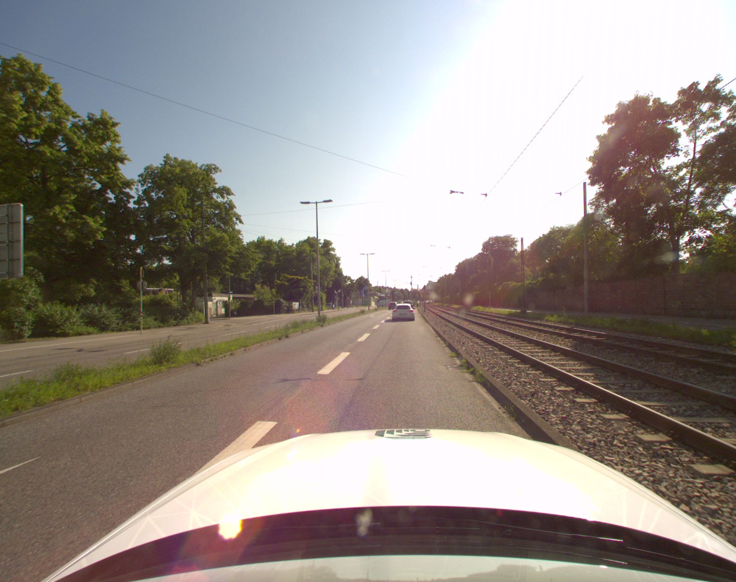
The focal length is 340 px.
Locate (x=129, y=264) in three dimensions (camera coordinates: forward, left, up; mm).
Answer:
(29119, 18913, 2046)

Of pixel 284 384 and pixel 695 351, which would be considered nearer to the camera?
pixel 284 384

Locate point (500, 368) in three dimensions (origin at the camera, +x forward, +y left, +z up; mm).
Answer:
(6861, -2815, -1612)

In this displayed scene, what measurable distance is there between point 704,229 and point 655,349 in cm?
1415

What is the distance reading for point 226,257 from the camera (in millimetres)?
31605

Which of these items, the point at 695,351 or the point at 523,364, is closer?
the point at 523,364

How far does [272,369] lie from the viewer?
7.89 metres

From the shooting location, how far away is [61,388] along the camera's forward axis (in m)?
5.89

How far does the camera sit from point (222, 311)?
56793 mm

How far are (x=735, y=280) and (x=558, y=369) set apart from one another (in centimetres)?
1524

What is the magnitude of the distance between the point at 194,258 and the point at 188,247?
911 mm

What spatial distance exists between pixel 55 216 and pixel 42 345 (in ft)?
34.0

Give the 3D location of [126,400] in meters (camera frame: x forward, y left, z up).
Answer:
(5.77, 3.84, -1.74)

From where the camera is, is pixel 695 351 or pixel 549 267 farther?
pixel 549 267

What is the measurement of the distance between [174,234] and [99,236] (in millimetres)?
11406

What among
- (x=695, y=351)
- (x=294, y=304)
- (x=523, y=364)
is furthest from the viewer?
(x=294, y=304)

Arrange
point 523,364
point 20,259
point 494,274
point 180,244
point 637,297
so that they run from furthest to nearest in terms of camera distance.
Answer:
point 494,274 → point 180,244 → point 637,297 → point 20,259 → point 523,364

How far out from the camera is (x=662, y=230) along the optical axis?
19.6 m

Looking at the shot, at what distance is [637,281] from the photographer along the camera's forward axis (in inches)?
806

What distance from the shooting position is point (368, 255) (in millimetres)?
51468

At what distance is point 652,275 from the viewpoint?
67.5 feet

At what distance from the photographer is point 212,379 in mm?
7022

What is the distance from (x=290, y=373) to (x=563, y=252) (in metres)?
28.7
